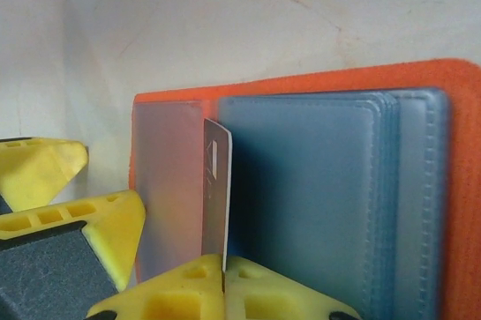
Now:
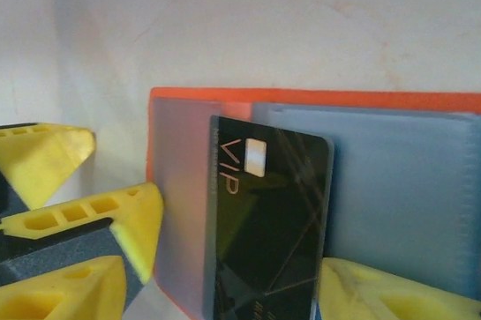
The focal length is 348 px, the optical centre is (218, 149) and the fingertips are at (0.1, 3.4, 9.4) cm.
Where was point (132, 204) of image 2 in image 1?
[109, 209]
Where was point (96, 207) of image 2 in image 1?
[72, 211]
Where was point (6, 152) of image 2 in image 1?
out of view
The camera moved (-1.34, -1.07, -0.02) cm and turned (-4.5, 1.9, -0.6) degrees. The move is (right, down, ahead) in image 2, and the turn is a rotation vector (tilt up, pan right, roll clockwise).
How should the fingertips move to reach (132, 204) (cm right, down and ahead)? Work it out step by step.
In image 1: (109, 209)
Lens distortion: small
Without the rotation = (109, 209) rotated by (4.5, -1.9, 0.6) degrees = (97, 180)
Shift in x = 97 - 132 = -35 px
Pixels from centre = 97 - 218 = -121 px
Depth = (focal length · move right - pixels from centre · move ahead) / shift = (348 · (-1.34) - (-121) · (-0.02)) / (-35) = (-466.32 - 2.42) / (-35) = -468.74 / (-35) = 13.4 cm
Right of the camera = (x - centre x) · depth / focal length = (132 - 218) · 13.4 / 348 = -3.3 cm
Down from the camera = (y - centre y) · depth / focal length = (204 - 149) · 13.4 / 348 = 2.1 cm
Offset = (right, down, depth) - fingertips = (-3.3, 2.1, 13.4) - (0.1, 3.4, 9.4) = (-3.4, -1.3, 4.0) cm
Would closing now pinch that exact spot? no
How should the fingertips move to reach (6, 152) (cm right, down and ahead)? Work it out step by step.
In image 1: out of view, so can't triangulate
Depth by eye ≈ 19.7 cm
Right of the camera ≈ -12.2 cm
Down from the camera ≈ 0.1 cm
Offset = (right, down, depth) - fingertips = (-12.2, 0.1, 19.7) - (0.1, 3.4, 9.4) = (-12.3, -3.3, 10.3) cm
Would closing now pinch that exact spot? no
